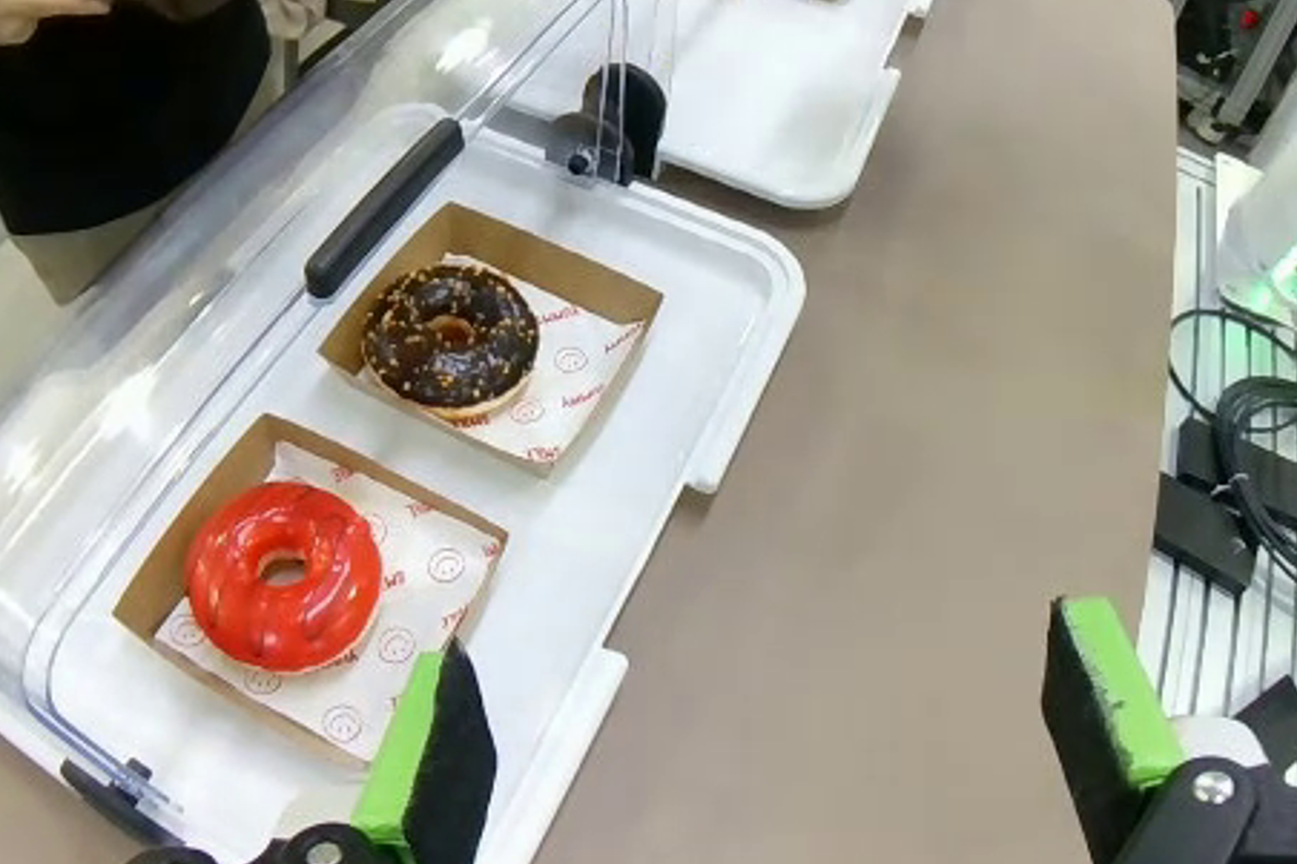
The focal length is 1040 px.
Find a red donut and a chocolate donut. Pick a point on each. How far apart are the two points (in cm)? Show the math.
Red donut: pixel (299, 627), depth ≈ 42.1 cm
Chocolate donut: pixel (451, 334), depth ≈ 53.5 cm
Difference across the image ≈ 13.6 cm
Depth difference = 53.5 − 42.1 = 11.4 cm
Distance = √(difference across the image² + depth difference²) = √(13.6² + 11.4²) = 17.7 cm
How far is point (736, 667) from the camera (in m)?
0.480
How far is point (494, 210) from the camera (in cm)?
62.1
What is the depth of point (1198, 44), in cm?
256.5
